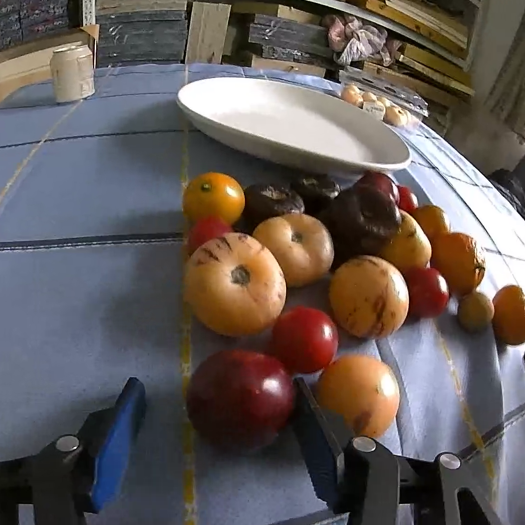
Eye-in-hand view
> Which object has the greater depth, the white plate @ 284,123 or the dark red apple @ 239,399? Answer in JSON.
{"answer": "white plate"}
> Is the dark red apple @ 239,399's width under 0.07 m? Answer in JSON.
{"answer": true}
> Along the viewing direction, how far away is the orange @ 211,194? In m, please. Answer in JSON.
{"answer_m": 0.167}
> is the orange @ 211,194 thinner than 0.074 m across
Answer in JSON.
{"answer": true}
